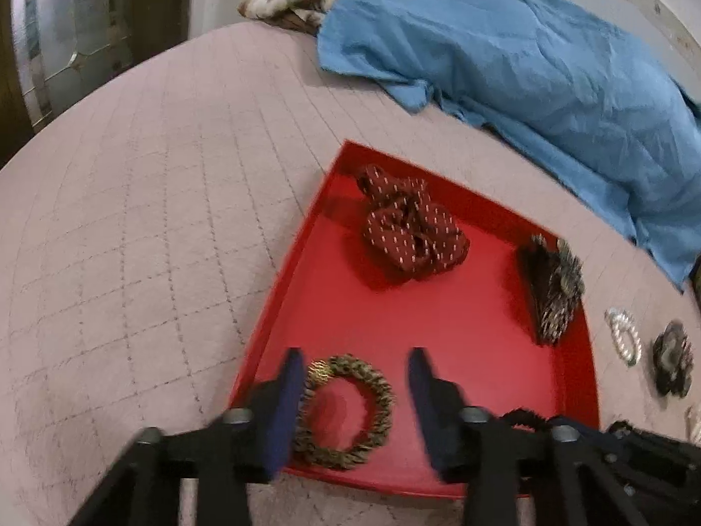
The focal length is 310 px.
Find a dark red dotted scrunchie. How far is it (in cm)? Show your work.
Pixel: (410, 229)
Endpoints: (361, 169), (443, 271)
Size in the image = sqrt((443 - 361)^2 + (271 - 169)^2) = 131 px
Physical size: about 9.1 cm
Depth = focal length * physical size / size in the image = 310 * 9.1 / 131 = 21.5 cm
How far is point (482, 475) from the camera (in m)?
0.06
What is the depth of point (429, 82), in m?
0.42
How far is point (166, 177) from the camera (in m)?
0.21
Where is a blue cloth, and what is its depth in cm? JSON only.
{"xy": [536, 75], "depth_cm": 36.1}
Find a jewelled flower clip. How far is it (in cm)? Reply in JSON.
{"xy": [554, 281], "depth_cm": 20.7}
